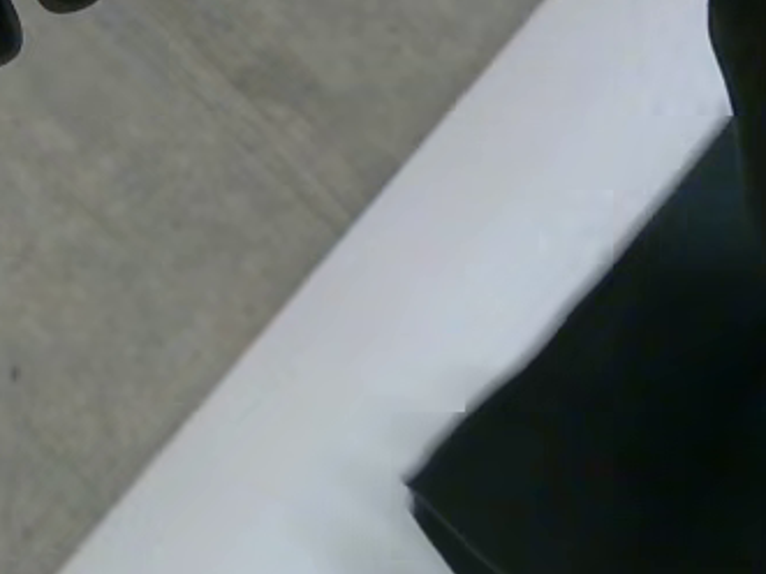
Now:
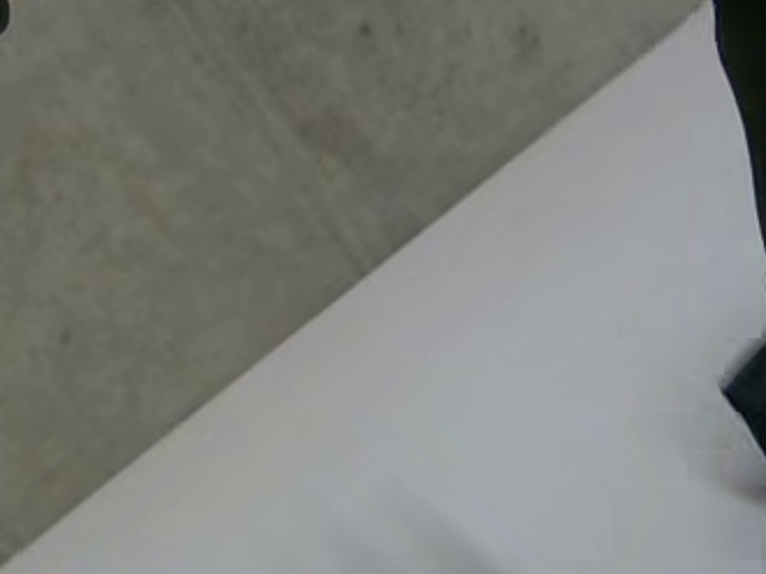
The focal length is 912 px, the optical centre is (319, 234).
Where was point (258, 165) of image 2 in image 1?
[196, 131]
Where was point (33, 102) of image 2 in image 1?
out of view
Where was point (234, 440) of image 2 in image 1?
[229, 452]
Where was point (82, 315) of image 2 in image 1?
[27, 343]
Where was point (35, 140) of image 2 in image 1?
out of view
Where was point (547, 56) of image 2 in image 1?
out of view
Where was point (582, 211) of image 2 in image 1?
[578, 105]
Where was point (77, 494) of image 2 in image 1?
[65, 548]
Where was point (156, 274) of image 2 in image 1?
[104, 278]
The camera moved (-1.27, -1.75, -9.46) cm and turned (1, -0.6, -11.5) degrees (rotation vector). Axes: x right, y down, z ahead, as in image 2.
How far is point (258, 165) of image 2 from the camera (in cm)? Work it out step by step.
Match in image 1: (196, 131)
Lens distortion: small
Without the rotation = (196, 131) rotated by (-1, 0.6, 11.5) degrees = (227, 126)
Disparity in y = 126 − 165 = -39 px
Pixels from centre = 126 − 234 = -108 px
Depth = (focal length × move down − pixels from centre × move ahead) / disparity = (912 × (-1.75) − (-108) × (-9.46)) / (-39) = (-1596 − 1021.68) / (-39) = -2617.68 / (-39) = 67.1 cm
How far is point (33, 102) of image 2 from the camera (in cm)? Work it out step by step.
Match in image 1: out of view, so can't triangulate
Depth by eye ≈ 61.1 cm
